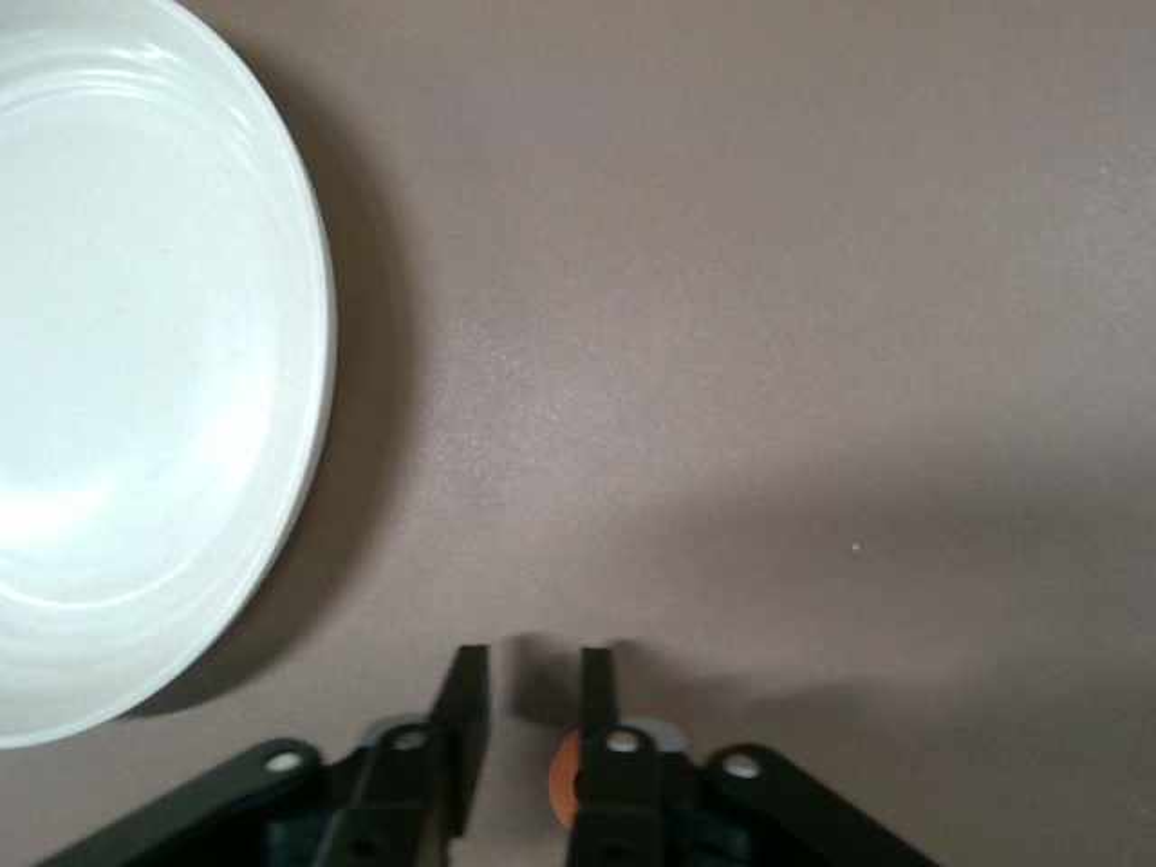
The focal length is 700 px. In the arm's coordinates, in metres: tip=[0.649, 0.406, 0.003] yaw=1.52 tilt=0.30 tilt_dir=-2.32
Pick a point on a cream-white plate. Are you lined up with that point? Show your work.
Cream-white plate: at (167, 288)
Where the gripper would land: (544, 682)
Gap right in the image ≈ -0.104 m
Gap up in the image ≈ 0.104 m
Image right, in the arm's axes = (cos(yaw), sin(yaw)) = (cos(1.52), sin(1.52)) = (0.051, 0.999)
Image up, in the arm's axes = (-sin(yaw), cos(yaw)) = (-0.999, 0.051)
Move = gap right · image right + gap up · image up = -0.104 · (0.051, 0.999) + 0.104 · (-0.999, 0.051) = (-0.109, -0.099) m
Target = tip + move = (0.649, 0.406) + (-0.109, -0.099) = (0.540, 0.307) m
Length of the move = √((-0.109)² + (-0.099)²) = 0.147 m
Lined up (within 0.02 m)? 0.147 ≥ 0.02, so no
